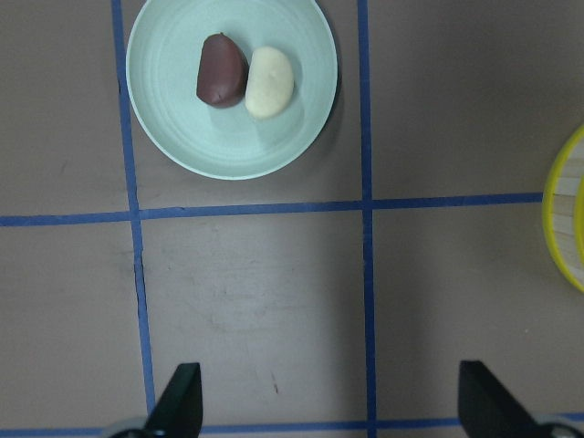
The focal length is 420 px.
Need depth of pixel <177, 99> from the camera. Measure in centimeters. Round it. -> approx. 42 cm
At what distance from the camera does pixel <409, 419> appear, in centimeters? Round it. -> approx. 46 cm
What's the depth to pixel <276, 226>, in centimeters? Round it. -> approx. 44 cm
